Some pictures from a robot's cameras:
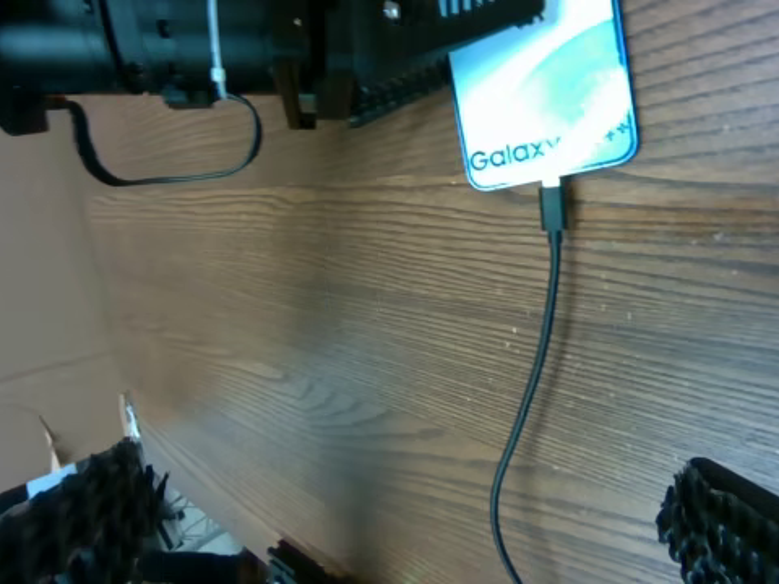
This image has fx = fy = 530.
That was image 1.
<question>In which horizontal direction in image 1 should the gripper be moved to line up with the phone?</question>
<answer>right</answer>
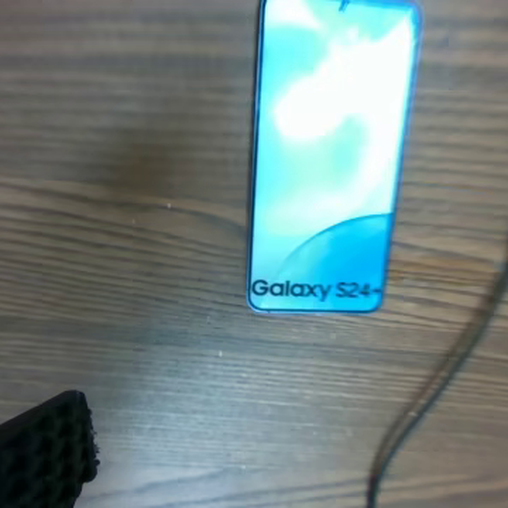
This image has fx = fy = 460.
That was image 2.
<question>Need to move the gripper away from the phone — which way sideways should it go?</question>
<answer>left</answer>
